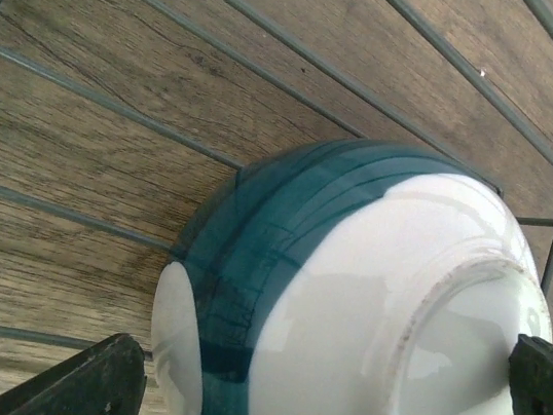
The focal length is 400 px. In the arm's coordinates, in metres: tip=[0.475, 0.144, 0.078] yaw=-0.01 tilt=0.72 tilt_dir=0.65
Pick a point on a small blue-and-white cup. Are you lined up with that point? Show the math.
Small blue-and-white cup: pixel (343, 307)
Where the gripper would land if lowered vertically: (327, 359)
Error right in the picture ≈ -0.008 m (measured in the arm's xy plane; from this camera angle, the point appears right of the landing spot)
Error up in the picture ≈ 0.018 m
Picture right, in the arm's axes = (cos(yaw), sin(yaw)) = (cos(-0.01), sin(-0.01)) = (1.000, -0.010)
Picture up, in the arm's axes = (-sin(yaw), cos(yaw)) = (0.010, 1.000)
Move = error right * picture right + error up * picture up = -0.008 * (1.000, -0.010) + 0.018 * (0.010, 1.000) = (-0.008, 0.018) m
Goal = tip + move = (0.475, 0.144) + (-0.008, 0.018) = (0.467, 0.162) m
Distance to move = sqrt((-0.008)^2 + 0.018^2) = 0.01970 m
Lined up (within 0.02 m)? 0.01970 < 0.02, so yes
